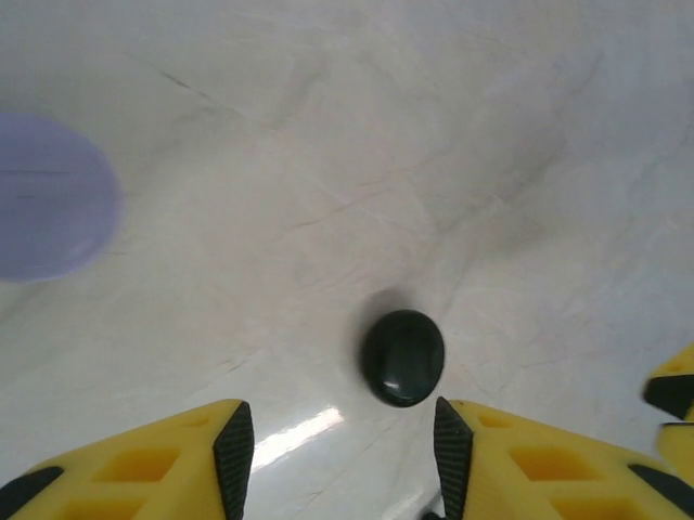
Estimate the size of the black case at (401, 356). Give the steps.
Actual span: about 4.7 cm
Opposite edges: (401, 310), (401, 406)
Span in the image = 406 - 310 = 96 px
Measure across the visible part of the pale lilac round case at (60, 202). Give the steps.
Actual span: about 4.9 cm
Opposite edges: (60, 125), (60, 275)
Span in the image = 275 - 125 = 150 px
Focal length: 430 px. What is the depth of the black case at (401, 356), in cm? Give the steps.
Depth = focal length * actual span / span in the image = 430 * 4.7 / 96 = 21.1 cm
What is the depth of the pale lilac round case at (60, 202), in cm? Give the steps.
Depth = focal length * actual span / span in the image = 430 * 4.9 / 150 = 14.0 cm
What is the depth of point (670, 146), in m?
0.439
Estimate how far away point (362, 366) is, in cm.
20.8
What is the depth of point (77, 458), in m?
0.062
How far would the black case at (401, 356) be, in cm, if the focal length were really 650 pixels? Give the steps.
Depth = focal length * actual span / span in the image = 650 * 4.7 / 96 = 31.8 cm
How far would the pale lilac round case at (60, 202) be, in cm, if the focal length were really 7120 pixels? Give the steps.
Depth = focal length * actual span / span in the image = 7120 * 4.9 / 150 = 232.6 cm
